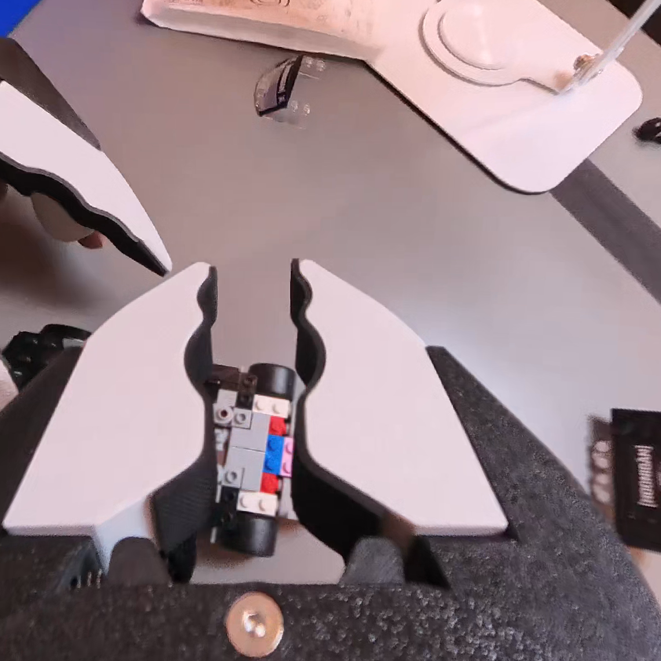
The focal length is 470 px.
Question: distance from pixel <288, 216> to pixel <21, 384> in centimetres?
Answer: 16.5 cm

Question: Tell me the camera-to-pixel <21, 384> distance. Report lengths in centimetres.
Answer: 17.5 cm

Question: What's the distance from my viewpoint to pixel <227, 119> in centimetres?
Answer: 28.0 cm

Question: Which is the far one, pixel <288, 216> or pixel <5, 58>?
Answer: pixel <288, 216>

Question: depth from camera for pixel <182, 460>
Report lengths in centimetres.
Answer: 7.0 cm

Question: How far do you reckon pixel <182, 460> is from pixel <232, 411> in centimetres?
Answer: 13.3 cm

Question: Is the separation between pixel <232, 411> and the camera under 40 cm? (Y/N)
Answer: Y

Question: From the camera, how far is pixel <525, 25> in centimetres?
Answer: 37.1 cm

